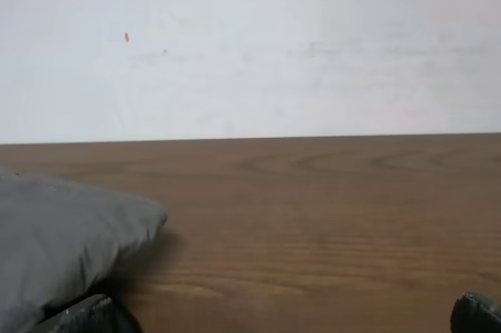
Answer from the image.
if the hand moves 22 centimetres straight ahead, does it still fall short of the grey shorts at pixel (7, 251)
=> no
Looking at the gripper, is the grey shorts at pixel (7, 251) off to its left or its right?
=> left
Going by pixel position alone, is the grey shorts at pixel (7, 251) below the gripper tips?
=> no
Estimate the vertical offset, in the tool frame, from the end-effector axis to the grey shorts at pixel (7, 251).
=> 4.7 centimetres down
